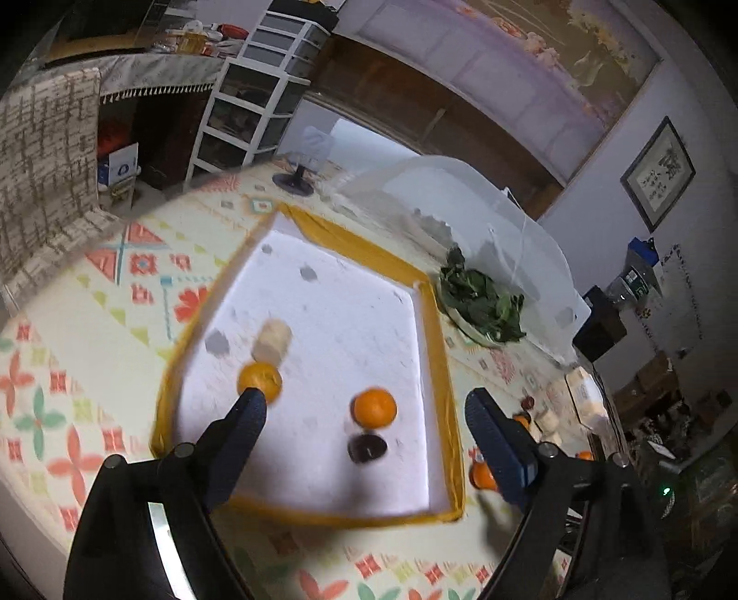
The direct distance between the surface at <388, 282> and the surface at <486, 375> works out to 201 mm.
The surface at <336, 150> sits 854 mm from the camera.
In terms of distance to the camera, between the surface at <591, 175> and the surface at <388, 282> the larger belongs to the surface at <591, 175>.
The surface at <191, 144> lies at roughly 1095 mm from the camera.
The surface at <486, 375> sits 391 mm from the camera.
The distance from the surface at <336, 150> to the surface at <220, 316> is 843 mm.
